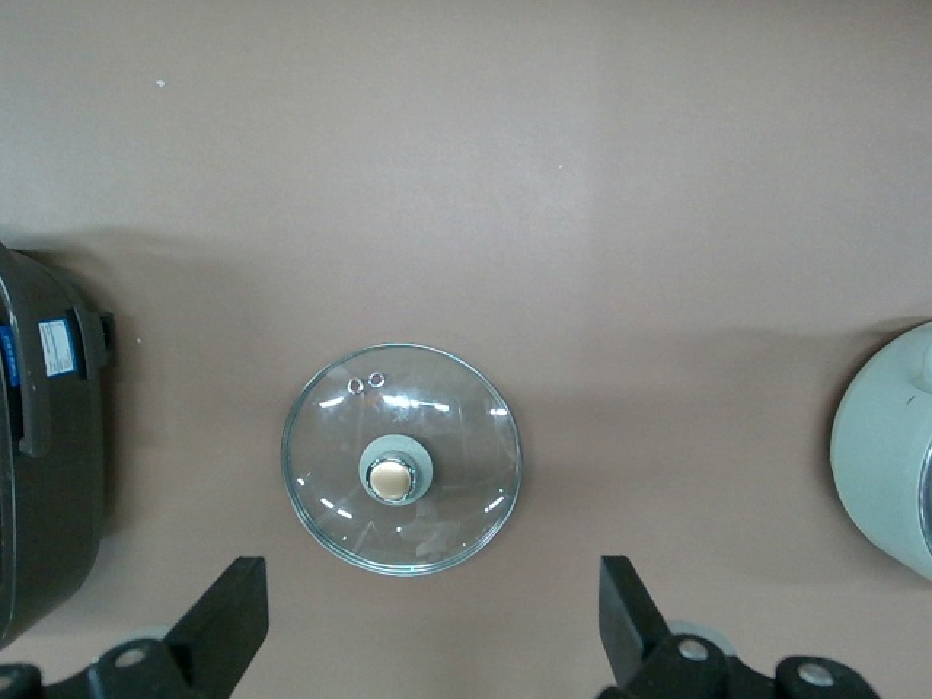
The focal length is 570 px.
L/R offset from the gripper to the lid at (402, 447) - Left 5.4 centimetres
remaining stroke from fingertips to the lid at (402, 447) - 35.9 centimetres
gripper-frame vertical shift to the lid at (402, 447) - Down 5.5 centimetres
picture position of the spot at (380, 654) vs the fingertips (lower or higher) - Lower
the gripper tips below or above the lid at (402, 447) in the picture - Below
